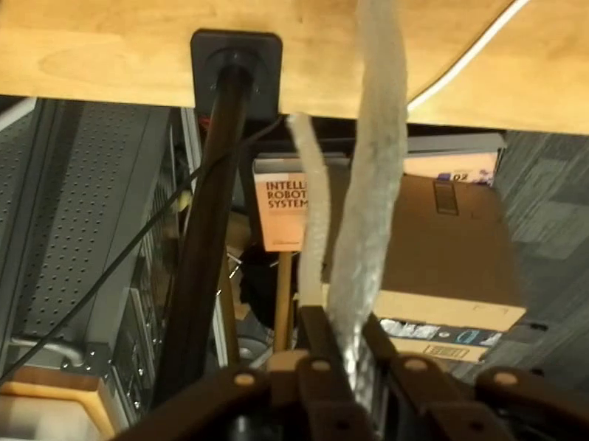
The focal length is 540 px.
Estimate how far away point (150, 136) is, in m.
1.325
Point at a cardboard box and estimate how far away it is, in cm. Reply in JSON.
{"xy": [448, 304], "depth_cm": 85.4}
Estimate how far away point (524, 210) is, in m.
1.766
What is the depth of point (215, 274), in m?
0.341
